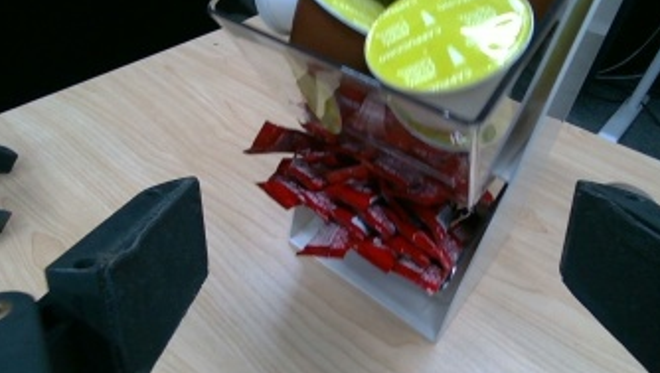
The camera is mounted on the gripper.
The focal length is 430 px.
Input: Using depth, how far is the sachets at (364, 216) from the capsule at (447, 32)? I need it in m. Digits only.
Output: 0.121
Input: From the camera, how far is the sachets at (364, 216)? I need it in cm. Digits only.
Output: 23.5
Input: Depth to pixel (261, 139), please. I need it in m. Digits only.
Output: 0.243
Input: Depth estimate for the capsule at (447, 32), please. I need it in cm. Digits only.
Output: 13.5
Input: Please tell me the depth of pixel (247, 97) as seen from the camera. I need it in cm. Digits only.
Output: 48.9
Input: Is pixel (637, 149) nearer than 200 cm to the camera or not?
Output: yes
